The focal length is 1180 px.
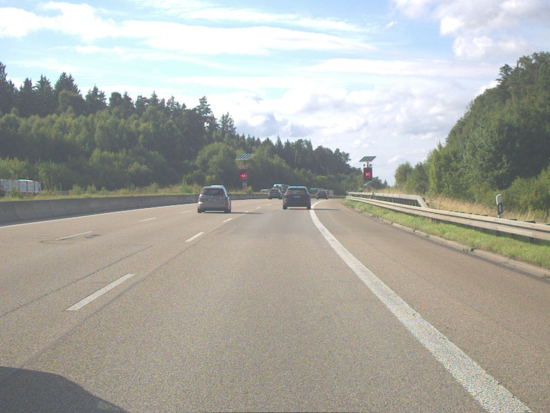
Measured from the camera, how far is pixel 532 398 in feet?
27.7

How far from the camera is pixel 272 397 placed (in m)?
8.43

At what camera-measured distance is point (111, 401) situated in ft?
26.9

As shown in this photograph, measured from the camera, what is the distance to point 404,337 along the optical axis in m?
11.8

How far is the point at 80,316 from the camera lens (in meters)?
13.2

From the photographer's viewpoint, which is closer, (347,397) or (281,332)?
(347,397)

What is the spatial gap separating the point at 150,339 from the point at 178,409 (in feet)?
11.7

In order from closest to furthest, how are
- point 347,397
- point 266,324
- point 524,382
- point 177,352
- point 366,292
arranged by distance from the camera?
1. point 347,397
2. point 524,382
3. point 177,352
4. point 266,324
5. point 366,292

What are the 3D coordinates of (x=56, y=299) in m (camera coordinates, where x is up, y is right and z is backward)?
(-1.19, -2.83, -15.23)

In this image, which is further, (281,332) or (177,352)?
(281,332)

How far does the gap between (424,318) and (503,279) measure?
19.2 feet

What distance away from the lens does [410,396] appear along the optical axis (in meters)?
8.49

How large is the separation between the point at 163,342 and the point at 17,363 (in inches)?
66.3

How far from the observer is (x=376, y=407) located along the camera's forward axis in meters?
7.98

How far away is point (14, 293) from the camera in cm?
1595

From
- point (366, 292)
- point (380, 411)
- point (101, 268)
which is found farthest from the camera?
point (101, 268)

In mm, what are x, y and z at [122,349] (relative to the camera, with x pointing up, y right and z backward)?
(-1293, -1391, -10772)

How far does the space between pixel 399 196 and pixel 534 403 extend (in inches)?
2265

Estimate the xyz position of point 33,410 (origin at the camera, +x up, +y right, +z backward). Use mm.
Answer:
(-1353, -1619, -7903)

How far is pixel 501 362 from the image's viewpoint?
10.1m

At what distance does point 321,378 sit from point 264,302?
583cm

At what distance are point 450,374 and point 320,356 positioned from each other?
1293mm

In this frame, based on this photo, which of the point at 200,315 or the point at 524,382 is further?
the point at 200,315
